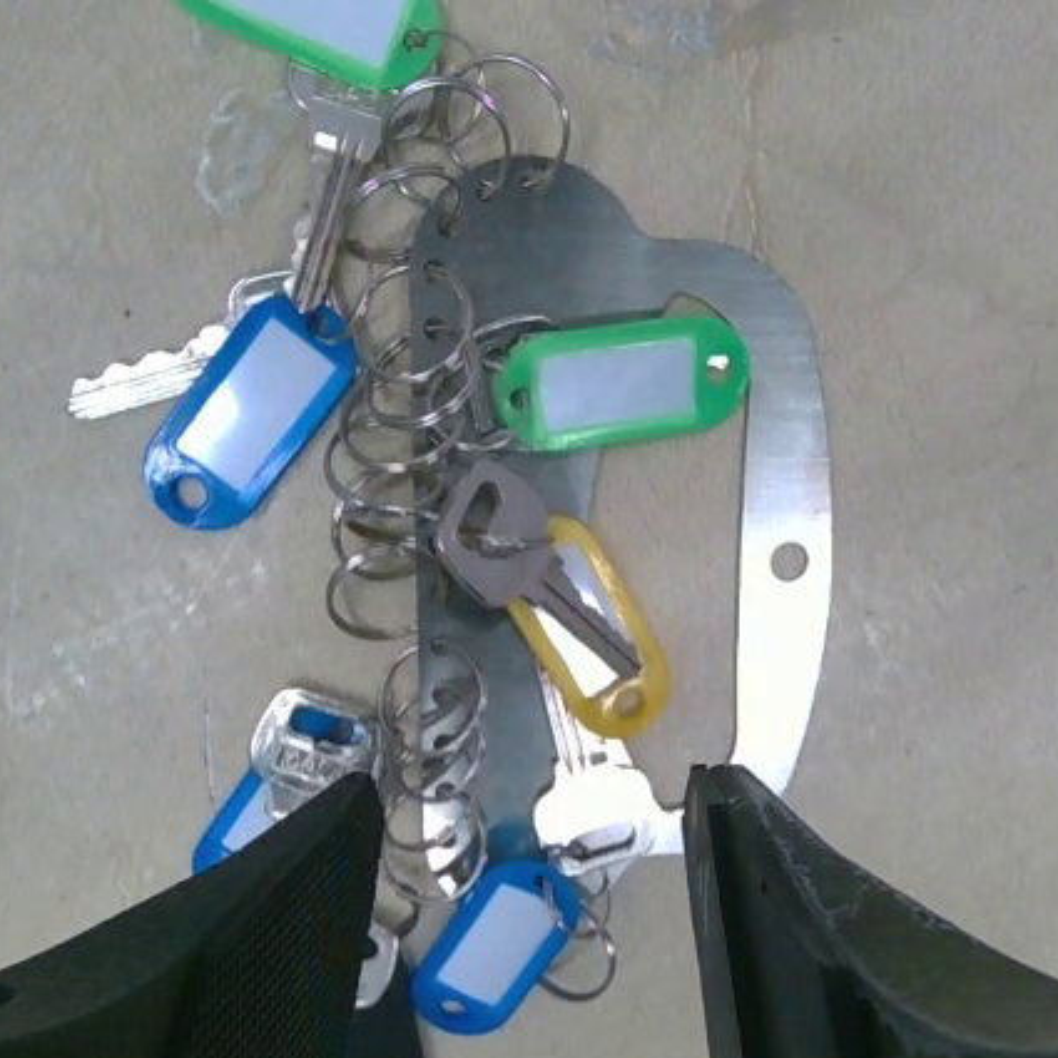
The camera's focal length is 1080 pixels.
* **width (the green tag located at [643, 379]):** 2 centimetres.
* **width (the blue tag located at [255, 409]):** 2 centimetres.
* **camera range to the bare silver key located at [496, 553]:** 21 centimetres.
* **length estimate for the blue tag located at [255, 409]:** 5 centimetres.
* **the green tag located at [643, 379] long side:** 5 centimetres.
